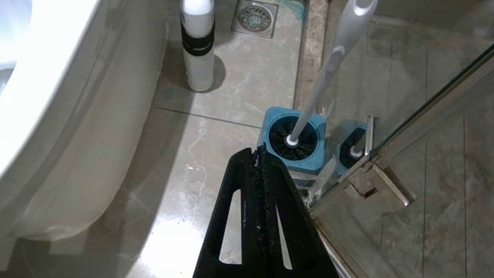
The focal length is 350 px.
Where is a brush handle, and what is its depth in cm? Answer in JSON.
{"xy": [363, 2], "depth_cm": 30.8}
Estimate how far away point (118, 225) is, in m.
0.644
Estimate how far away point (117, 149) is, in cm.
59.5
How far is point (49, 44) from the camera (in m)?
0.313
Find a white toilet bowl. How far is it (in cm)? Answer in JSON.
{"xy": [53, 89], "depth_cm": 30.1}
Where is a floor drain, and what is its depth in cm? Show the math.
Location: (256, 13)
Opposite edges: (235, 13), (274, 21)
Size in the image = sqrt((274 - 235)^2 + (21 - 13)^2) = 40 px
Physical size ≈ 9.1 cm
Distance = focal length * physical size / size in the image = 350 * 9.1 / 40 = 79.6 cm
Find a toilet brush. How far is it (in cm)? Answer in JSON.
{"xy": [292, 136], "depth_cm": 53.2}
